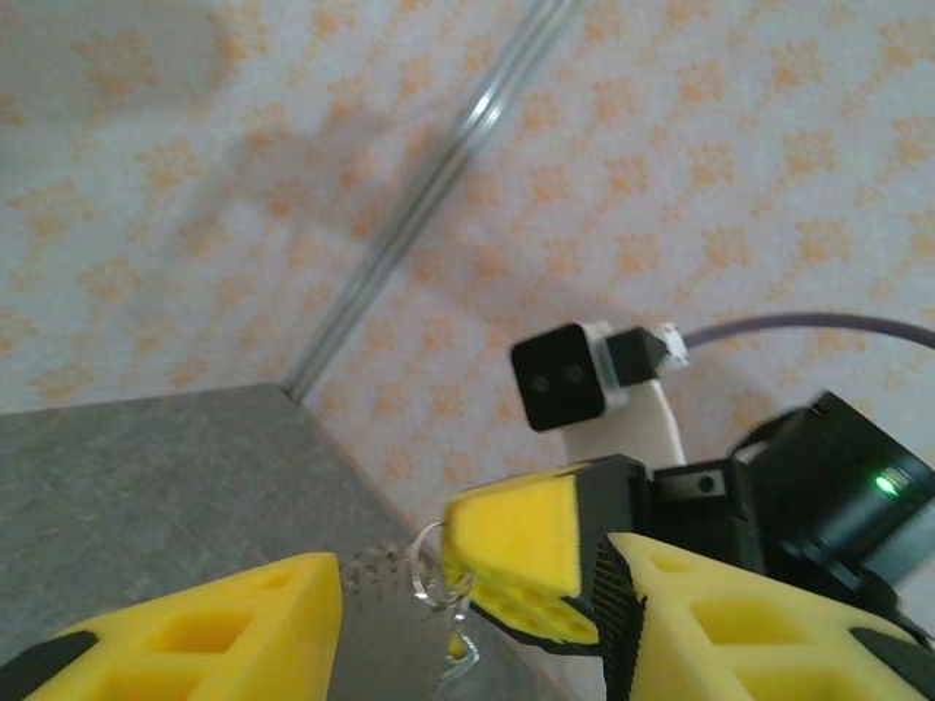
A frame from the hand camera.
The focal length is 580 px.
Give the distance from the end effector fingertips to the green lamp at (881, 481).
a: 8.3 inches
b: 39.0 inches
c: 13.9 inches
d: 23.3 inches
a
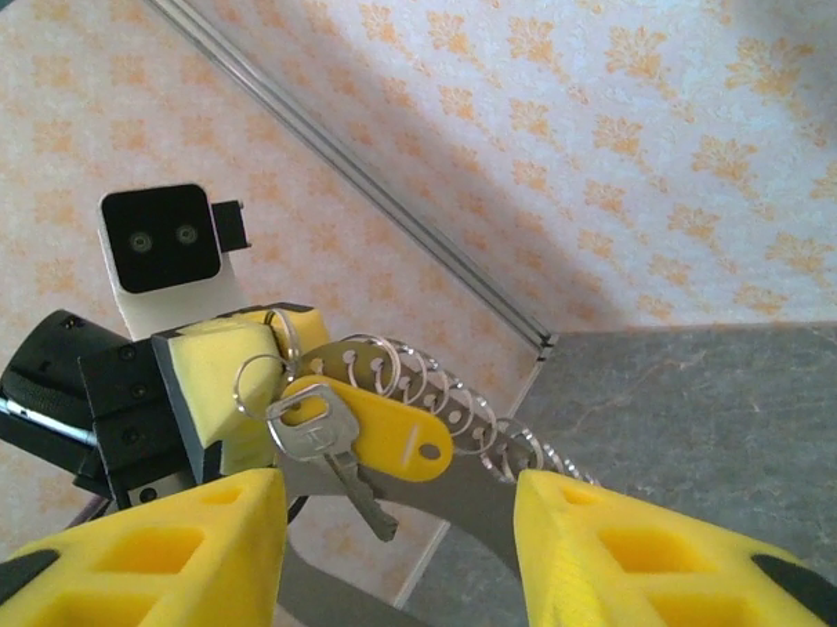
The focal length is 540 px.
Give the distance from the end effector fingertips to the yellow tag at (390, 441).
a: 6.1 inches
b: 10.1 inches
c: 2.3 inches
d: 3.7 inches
c
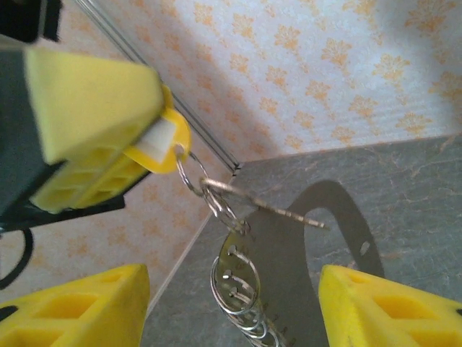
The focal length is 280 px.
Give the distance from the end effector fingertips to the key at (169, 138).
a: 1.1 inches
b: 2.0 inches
b
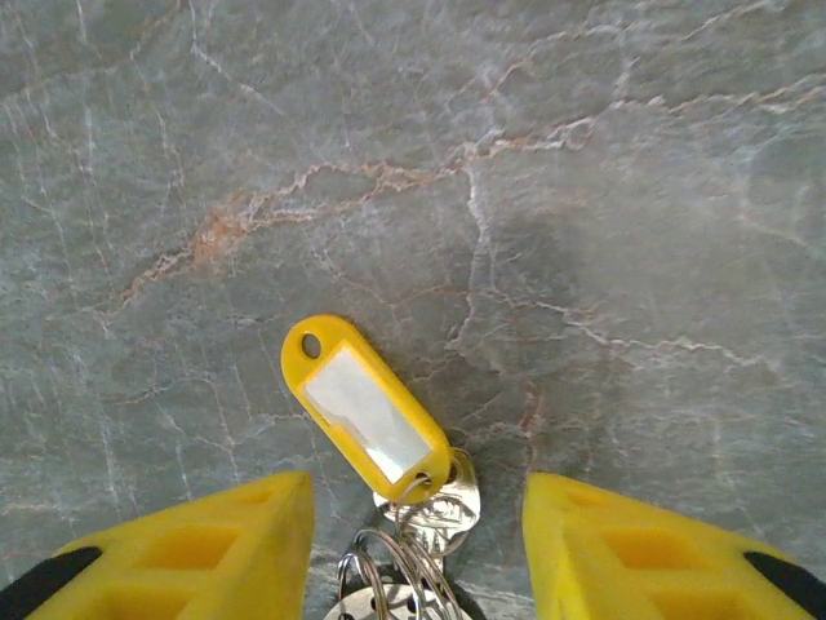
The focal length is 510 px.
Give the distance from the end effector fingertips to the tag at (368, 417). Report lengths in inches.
1.0 inches
